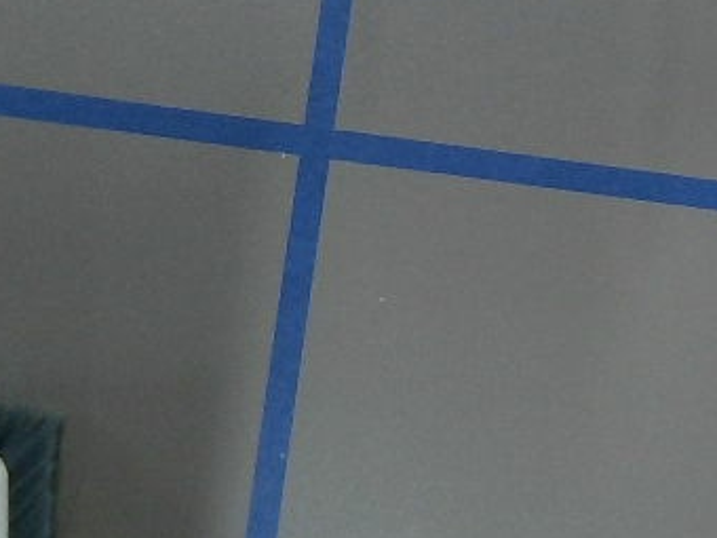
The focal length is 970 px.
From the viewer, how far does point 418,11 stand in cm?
32.0

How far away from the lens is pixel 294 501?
0.33 m

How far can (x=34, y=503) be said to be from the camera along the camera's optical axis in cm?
31.4

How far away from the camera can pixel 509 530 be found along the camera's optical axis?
0.33 metres

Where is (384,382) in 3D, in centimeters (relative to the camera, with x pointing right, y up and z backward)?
(0.9, -3.8, -32.6)

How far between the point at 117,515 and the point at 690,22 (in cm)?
25.0

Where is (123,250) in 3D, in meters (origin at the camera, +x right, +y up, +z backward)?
(-0.076, 0.007, -0.326)

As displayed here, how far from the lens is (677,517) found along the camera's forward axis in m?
0.33

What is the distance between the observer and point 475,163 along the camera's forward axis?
12.68 inches

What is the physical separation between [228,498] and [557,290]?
12.8cm

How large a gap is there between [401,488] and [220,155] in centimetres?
12.5

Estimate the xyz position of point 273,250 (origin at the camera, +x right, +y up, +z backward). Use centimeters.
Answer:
(-2.8, 0.6, -32.5)

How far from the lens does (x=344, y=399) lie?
0.33 m

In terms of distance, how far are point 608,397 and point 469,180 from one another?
0.284 ft

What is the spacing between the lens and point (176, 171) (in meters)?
0.32

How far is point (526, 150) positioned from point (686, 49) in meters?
0.07

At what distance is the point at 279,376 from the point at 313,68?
10.2 cm

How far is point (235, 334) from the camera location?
1.070 ft
